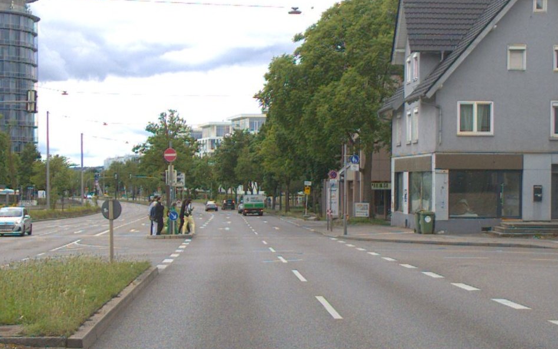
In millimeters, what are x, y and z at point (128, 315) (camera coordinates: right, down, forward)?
(-2038, 1816, 12822)

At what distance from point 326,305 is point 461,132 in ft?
101

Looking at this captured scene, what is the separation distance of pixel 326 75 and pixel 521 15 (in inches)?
737

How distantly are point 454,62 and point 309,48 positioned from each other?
19.7 meters

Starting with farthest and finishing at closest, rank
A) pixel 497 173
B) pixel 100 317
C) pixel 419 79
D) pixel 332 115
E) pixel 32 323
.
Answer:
pixel 332 115 → pixel 419 79 → pixel 497 173 → pixel 100 317 → pixel 32 323

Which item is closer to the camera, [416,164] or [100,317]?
[100,317]

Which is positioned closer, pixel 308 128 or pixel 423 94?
pixel 423 94

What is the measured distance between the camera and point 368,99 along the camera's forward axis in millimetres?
59480

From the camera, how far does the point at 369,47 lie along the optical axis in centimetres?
6055

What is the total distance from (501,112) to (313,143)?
1855cm

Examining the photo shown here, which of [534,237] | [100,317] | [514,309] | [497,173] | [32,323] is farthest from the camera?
[497,173]

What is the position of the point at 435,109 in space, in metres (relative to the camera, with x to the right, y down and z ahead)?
(7.22, -2.84, 44.42)

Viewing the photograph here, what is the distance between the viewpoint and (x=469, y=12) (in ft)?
159

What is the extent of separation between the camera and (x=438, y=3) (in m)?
48.7

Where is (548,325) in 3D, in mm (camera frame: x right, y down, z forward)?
(3584, 1907, 12679)

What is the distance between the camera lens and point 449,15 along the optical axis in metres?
48.3

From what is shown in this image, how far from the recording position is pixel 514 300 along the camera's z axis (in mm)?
15826

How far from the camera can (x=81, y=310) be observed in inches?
439

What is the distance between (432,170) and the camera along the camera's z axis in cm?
4475

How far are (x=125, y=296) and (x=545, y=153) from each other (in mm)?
33836

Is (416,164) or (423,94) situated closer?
(423,94)

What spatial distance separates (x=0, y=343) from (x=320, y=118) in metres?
50.2

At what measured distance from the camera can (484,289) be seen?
695 inches
